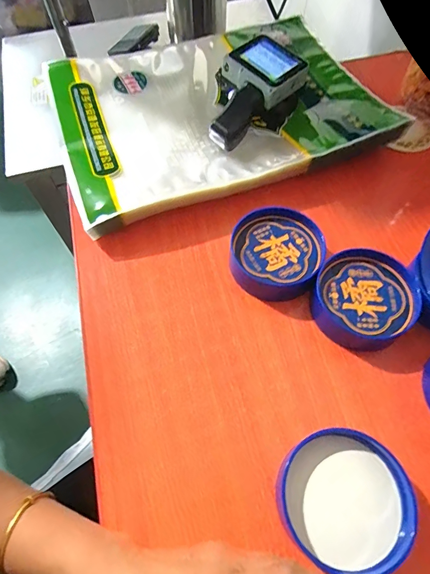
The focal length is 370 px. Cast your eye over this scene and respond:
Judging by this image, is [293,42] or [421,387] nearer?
[421,387]

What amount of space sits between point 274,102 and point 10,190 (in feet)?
4.248

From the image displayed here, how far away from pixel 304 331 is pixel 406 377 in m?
0.098

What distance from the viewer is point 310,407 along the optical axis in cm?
32.5

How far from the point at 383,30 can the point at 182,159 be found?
0.533m

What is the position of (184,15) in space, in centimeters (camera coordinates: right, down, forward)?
(-5.9, -52.4, 72.2)

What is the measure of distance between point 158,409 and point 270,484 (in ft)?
0.363

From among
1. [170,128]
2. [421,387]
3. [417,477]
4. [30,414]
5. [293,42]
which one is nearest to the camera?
[417,477]

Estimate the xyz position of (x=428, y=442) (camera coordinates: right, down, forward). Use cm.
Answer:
(18.0, 13.1, 31.4)

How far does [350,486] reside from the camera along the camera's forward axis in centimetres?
28.5

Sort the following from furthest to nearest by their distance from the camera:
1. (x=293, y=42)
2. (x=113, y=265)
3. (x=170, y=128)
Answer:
(x=293, y=42)
(x=170, y=128)
(x=113, y=265)

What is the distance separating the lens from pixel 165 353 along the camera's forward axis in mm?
351

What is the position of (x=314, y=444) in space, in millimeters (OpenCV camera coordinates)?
(80, 126, 298)

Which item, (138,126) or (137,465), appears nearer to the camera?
(137,465)

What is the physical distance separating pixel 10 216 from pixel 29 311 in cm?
43.5

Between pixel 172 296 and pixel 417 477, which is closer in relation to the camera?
pixel 417 477

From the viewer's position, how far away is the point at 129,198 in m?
0.384

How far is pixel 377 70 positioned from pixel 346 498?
0.591 meters

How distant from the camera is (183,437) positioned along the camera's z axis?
0.315 meters

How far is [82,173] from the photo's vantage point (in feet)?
1.352

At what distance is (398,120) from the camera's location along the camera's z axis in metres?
0.425

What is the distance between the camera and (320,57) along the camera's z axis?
1.741 feet

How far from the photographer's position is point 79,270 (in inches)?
15.30
